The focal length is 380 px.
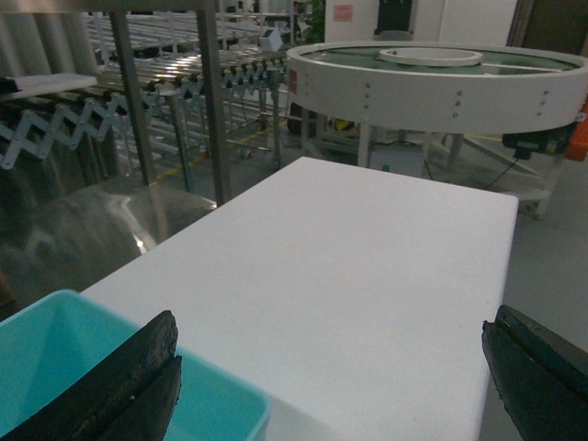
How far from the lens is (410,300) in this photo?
0.479 metres

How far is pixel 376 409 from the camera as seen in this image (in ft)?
1.133

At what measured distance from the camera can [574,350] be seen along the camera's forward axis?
0.078m

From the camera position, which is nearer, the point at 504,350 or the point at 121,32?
the point at 504,350

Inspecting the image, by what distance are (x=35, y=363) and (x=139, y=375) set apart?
0.325 metres

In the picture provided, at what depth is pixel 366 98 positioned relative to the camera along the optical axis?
1670 mm

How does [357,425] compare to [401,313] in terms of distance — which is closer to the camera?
[357,425]

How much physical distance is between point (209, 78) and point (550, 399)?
1109 mm

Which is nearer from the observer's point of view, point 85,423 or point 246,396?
point 85,423

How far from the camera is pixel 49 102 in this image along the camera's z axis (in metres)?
1.367

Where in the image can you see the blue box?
[213, 400]

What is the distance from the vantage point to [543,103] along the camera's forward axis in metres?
1.593

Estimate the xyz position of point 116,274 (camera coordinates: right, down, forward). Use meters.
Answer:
(-0.246, 0.075, 0.532)

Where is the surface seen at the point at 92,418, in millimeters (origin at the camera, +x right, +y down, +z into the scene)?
(-35, 34, 66)

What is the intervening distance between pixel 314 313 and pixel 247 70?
2.025 metres

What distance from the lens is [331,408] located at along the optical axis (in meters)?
0.347

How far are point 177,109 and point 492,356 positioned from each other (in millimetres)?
1811

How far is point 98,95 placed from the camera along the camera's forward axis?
1.476m
